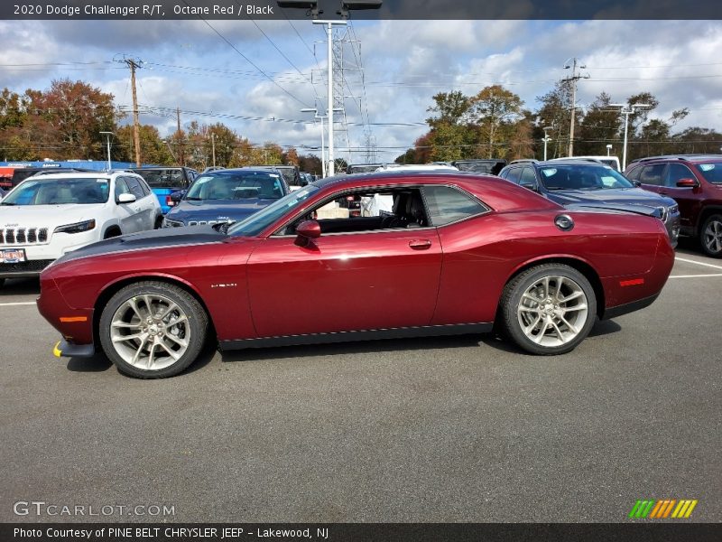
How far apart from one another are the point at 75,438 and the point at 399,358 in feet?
7.96

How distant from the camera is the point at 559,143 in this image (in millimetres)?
72625

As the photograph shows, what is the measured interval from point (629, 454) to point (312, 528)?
1.79 meters

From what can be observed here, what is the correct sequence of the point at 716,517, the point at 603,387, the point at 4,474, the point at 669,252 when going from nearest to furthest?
the point at 716,517
the point at 4,474
the point at 603,387
the point at 669,252

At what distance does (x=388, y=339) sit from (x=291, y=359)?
86 cm

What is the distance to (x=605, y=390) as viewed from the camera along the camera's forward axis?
3.75 metres

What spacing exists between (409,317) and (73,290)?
8.51 feet

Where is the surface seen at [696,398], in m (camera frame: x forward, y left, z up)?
(3.58, -2.28, -0.87)

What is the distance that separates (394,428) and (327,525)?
0.94m

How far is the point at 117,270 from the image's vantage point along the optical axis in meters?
3.98

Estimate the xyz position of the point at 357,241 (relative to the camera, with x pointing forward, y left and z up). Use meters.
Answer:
(4.12, 0.02, 0.23)

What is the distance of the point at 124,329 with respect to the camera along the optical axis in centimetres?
409

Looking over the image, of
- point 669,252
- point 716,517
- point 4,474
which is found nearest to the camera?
point 716,517

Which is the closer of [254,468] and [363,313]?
[254,468]

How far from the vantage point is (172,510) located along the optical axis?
2502 millimetres

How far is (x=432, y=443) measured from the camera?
3053 millimetres

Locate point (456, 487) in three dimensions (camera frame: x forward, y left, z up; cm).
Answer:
(264, -48, -109)

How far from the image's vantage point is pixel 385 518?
2418mm

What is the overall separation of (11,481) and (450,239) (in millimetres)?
3236

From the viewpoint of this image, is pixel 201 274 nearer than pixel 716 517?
No

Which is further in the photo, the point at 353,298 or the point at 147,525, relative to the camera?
the point at 353,298

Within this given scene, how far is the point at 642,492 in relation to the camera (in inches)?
101

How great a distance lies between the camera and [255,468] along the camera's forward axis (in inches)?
112
